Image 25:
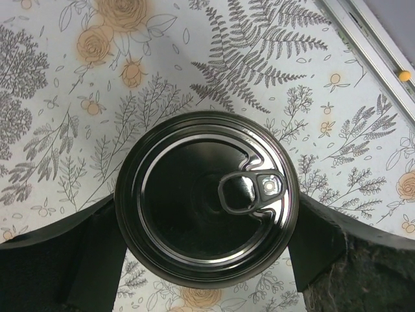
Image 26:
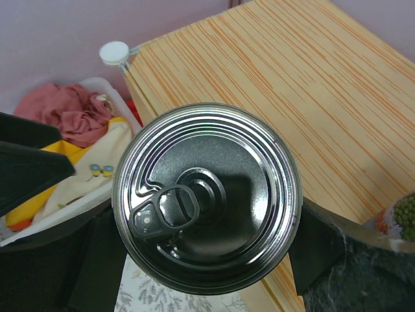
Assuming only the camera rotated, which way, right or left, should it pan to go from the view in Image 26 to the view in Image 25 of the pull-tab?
left
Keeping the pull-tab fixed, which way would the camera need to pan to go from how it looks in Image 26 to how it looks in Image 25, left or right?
left
